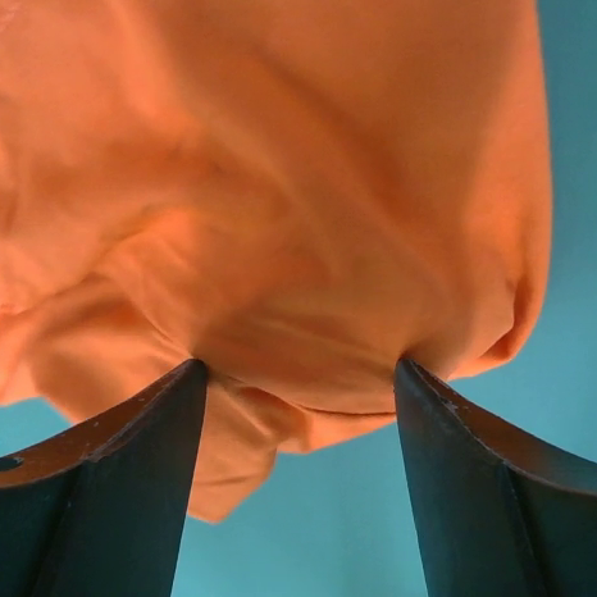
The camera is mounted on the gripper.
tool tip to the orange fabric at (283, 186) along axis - 0.020 m
